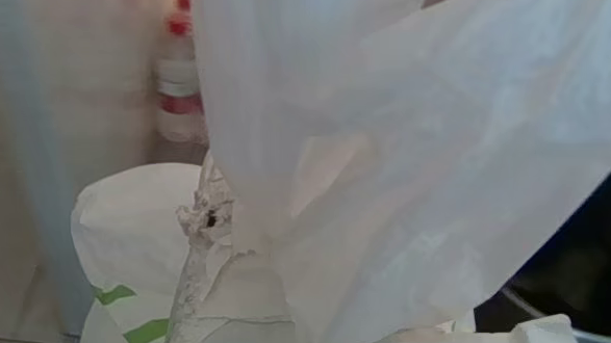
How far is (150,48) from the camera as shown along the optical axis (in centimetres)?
91.1

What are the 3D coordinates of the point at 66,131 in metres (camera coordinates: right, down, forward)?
(-0.220, -0.037, 0.601)

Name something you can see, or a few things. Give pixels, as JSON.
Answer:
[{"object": "trash bag", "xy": [389, 112]}]

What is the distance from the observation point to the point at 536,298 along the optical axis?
0.765 m

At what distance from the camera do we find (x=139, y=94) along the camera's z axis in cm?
88.8

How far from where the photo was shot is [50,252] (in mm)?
676

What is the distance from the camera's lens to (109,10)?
2.316 ft

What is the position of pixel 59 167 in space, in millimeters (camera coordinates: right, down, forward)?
(-225, -3, 600)

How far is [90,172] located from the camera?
2.265ft

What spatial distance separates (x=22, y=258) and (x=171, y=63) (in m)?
0.341

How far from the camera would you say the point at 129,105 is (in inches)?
33.08

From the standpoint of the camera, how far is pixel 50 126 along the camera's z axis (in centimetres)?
56.4

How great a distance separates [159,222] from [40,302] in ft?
2.213
